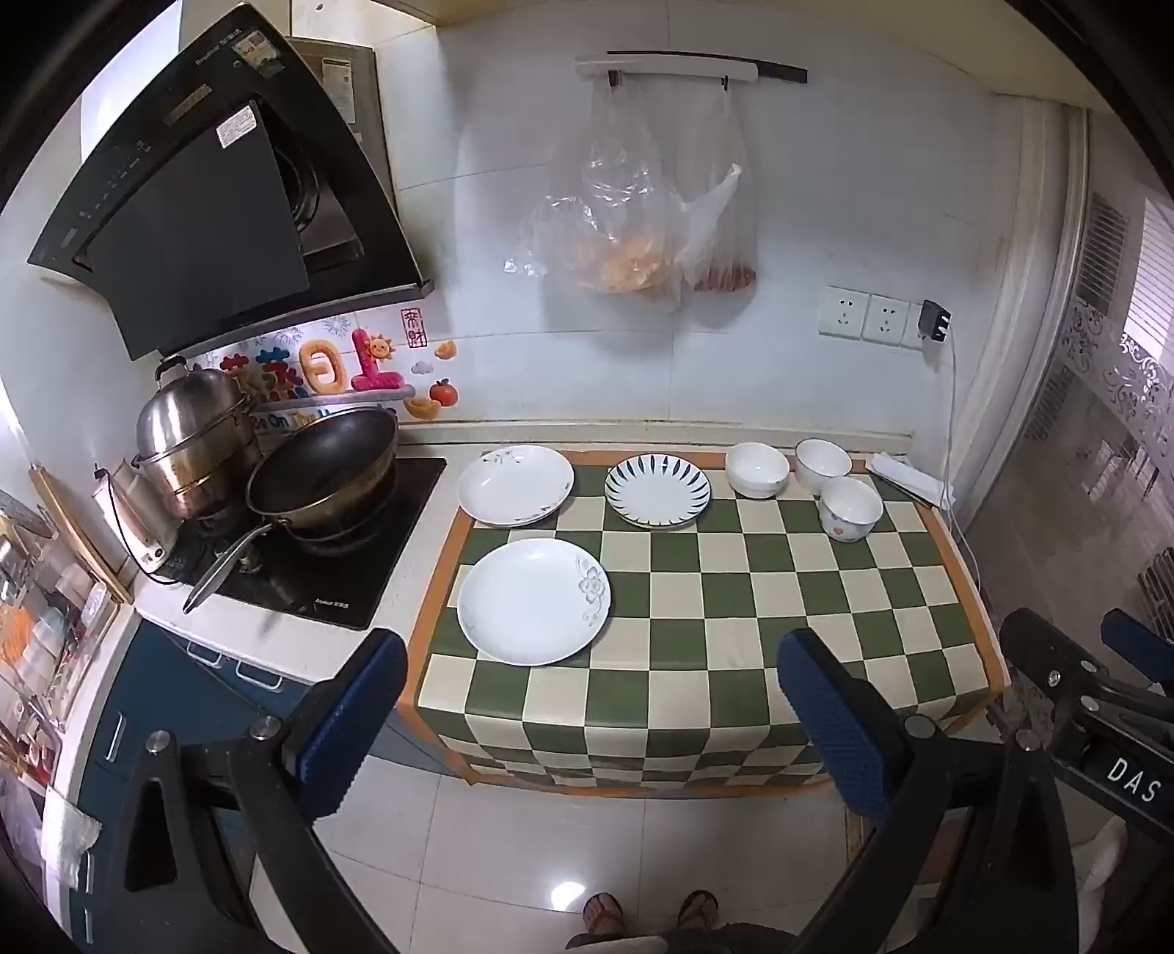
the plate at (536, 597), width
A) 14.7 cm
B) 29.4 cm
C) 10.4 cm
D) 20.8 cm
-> D
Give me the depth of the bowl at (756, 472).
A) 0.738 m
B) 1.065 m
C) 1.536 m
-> A
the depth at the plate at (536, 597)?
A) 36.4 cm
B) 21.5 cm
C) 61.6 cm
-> C
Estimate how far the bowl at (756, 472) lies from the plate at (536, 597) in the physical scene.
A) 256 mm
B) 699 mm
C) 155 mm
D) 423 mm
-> D
